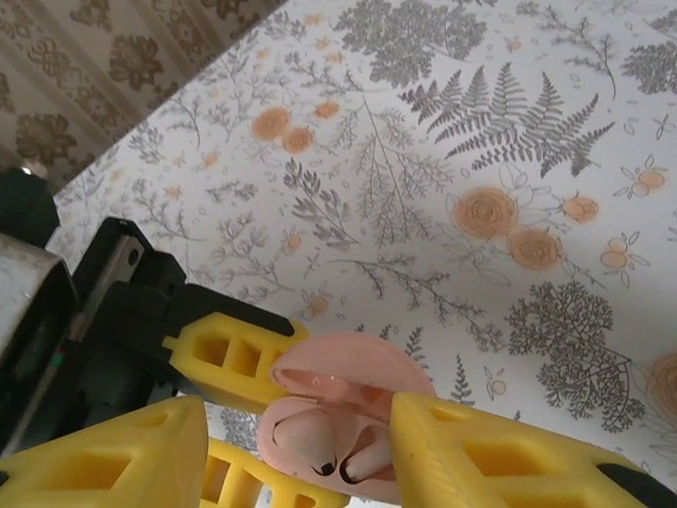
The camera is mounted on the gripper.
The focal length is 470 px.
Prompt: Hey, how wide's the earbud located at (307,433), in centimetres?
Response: 1.6 centimetres

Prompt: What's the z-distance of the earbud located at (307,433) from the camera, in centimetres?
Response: 12.6 centimetres

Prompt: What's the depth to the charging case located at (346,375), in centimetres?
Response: 12.4 centimetres

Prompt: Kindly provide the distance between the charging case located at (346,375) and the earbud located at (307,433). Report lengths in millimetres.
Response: 20 millimetres

